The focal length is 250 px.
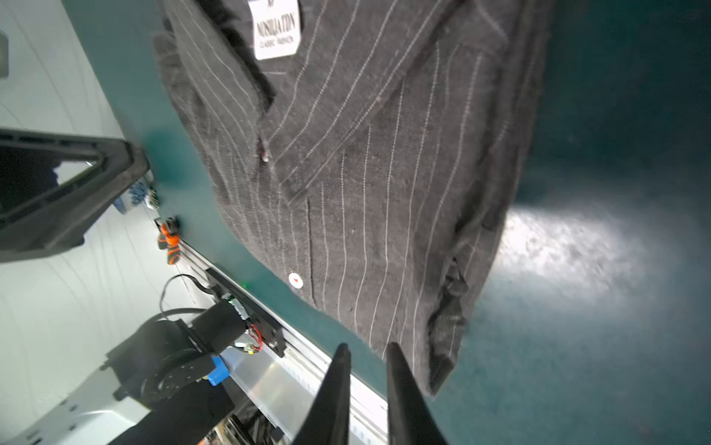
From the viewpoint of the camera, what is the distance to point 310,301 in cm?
17.3

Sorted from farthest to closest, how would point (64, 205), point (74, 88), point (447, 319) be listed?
1. point (74, 88)
2. point (64, 205)
3. point (447, 319)

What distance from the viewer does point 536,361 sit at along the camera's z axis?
135mm

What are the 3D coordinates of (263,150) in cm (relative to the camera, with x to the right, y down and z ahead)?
(-5.6, -3.6, 14.6)

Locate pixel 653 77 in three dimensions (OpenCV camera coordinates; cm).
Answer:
(8.7, -3.9, 7.4)

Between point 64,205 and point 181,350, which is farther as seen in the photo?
point 181,350

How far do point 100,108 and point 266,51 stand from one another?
49.0cm

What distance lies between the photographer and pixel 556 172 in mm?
97

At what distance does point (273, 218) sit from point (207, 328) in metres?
0.29

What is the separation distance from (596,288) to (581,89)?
7.6 centimetres

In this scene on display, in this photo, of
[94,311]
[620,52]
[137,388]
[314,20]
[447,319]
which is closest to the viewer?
[620,52]

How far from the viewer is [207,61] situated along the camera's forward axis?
137 millimetres

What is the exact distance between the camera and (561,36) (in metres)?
0.08

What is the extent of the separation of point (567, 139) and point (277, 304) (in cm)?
32.4

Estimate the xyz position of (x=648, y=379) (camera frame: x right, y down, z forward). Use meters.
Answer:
(0.124, 0.066, 0.107)

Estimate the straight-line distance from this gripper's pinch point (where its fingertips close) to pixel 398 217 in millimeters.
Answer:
56

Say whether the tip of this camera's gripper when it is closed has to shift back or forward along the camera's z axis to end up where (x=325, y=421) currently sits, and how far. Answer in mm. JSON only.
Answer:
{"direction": "back", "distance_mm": 29}

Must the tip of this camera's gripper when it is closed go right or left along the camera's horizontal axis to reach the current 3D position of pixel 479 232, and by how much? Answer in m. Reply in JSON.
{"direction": "right", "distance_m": 0.053}

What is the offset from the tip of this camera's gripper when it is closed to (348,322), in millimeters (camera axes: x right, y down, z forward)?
(-6, 13, 65)

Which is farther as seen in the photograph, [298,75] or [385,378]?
[385,378]

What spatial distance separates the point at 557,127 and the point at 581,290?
6.8 cm

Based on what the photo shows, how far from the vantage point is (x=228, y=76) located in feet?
0.44

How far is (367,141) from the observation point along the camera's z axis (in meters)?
0.11

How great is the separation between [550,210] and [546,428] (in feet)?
0.44

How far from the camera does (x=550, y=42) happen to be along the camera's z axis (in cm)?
8.4

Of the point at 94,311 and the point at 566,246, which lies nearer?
the point at 566,246

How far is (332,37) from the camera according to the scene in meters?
0.10
